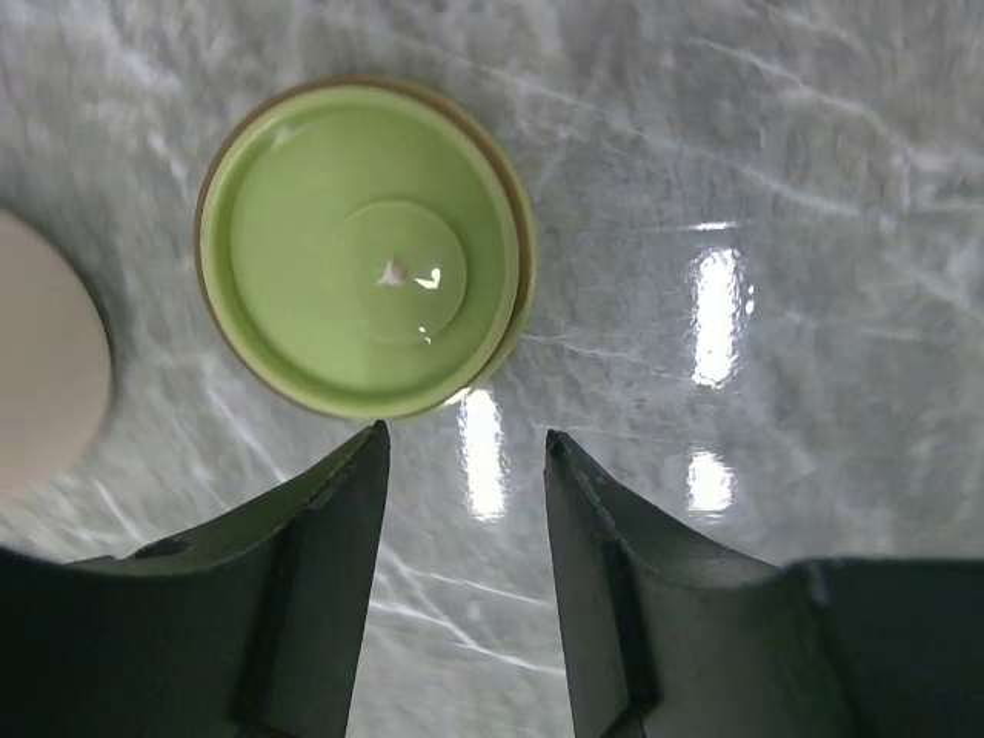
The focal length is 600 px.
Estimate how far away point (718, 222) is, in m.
0.19
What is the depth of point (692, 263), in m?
0.20
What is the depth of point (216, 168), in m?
0.19
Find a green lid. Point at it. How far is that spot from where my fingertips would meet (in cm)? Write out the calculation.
Where the fingertips would meet: at (466, 444), depth ≈ 14.9 cm
Green lid: at (360, 252), depth ≈ 19.5 cm
Ahead = object depth - fingertip depth = 19.5 - 14.9 = 4.6 cm
Right of the fingertips ≈ -3.6 cm
Down from the fingertips ≈ -5.7 cm
Straight-line distance = sqrt(ahead^2 + right^2 + down^2) = sqrt(4.6^2 + (-3.6)^2 + (-5.7)^2) = 8.2 cm
